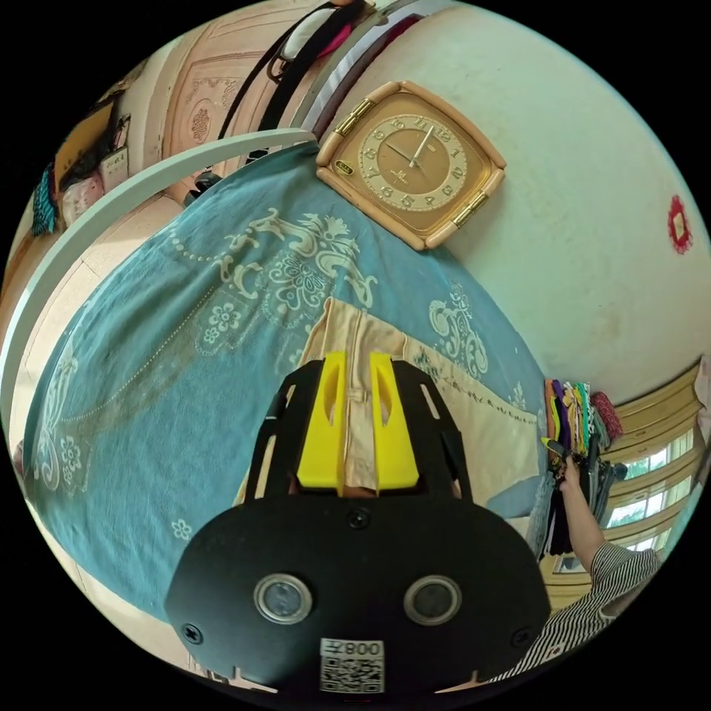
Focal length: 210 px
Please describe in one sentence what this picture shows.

A fisheye view shows a black gripper with yellow fingers holding a beige piece of fabric over a blue patterned cloth, with a clock, a pale wall and a person's arm in a striped sleeve also visible.

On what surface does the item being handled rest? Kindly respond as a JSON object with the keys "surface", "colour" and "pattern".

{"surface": "cloth-covered surface", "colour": "blue", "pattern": "white floral and scroll designs"}

For the beige patterned pants at (474, 422) and pixel (246, 409), whose distance to the camera is larger?

The farther one is the beige patterned pants at (474, 422).

